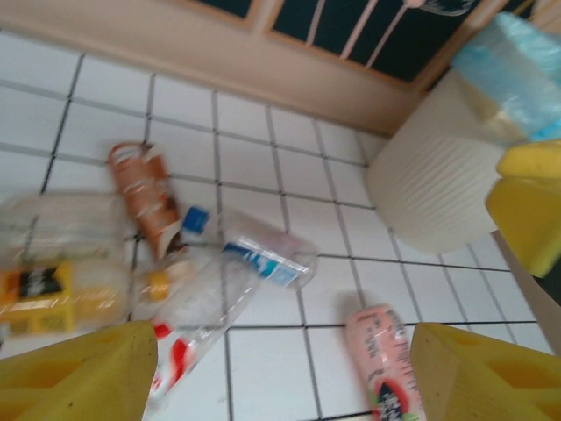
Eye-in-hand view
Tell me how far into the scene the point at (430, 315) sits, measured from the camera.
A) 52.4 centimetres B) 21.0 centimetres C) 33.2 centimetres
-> A) 52.4 centimetres
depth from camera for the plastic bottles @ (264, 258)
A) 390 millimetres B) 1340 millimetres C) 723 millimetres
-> A) 390 millimetres
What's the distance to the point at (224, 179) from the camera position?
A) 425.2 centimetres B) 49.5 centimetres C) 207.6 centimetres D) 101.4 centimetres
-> B) 49.5 centimetres
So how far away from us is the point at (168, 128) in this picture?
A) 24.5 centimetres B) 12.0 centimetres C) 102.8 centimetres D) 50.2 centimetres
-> D) 50.2 centimetres
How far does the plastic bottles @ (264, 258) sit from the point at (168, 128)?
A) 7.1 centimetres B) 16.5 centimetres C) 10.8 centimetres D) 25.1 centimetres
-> D) 25.1 centimetres
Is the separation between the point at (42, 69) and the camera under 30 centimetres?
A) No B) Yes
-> A) No
